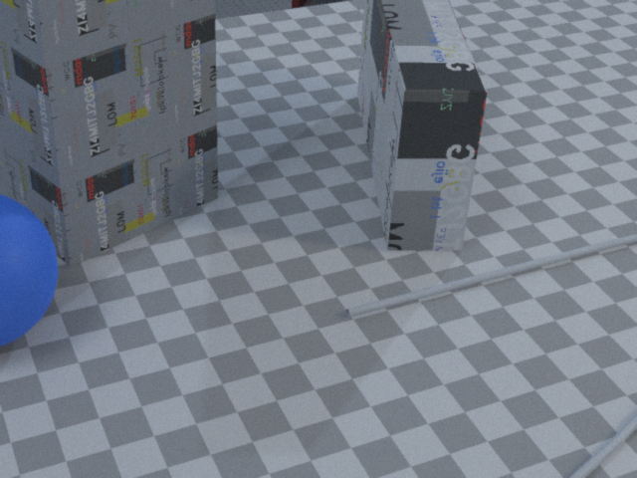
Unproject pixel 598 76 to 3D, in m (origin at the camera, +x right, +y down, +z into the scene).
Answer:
(0.187, -0.108, 0.674)

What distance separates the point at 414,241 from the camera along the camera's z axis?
502mm

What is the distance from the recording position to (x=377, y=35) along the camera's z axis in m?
0.541

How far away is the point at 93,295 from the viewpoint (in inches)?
18.37

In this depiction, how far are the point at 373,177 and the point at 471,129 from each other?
10.0cm

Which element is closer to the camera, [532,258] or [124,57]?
[124,57]

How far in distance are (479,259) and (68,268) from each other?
0.200 metres

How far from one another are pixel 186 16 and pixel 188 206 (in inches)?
4.08

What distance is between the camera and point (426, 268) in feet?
1.623

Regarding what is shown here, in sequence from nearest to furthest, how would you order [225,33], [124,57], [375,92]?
[124,57], [375,92], [225,33]

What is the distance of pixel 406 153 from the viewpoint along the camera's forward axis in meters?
0.471

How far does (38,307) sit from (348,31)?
1.217 feet

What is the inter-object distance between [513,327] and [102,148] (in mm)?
204

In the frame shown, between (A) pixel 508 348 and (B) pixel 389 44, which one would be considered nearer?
(A) pixel 508 348

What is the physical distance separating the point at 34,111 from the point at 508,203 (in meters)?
0.251

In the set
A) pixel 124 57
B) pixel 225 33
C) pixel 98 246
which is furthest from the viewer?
pixel 225 33

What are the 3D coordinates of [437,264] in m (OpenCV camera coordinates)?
(0.058, 0.012, 0.498)

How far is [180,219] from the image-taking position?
0.519 m

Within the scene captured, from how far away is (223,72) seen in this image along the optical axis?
654mm

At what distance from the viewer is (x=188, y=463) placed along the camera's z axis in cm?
38.8

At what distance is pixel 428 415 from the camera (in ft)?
1.359

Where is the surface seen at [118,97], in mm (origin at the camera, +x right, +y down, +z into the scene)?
(-90, -64, 455)
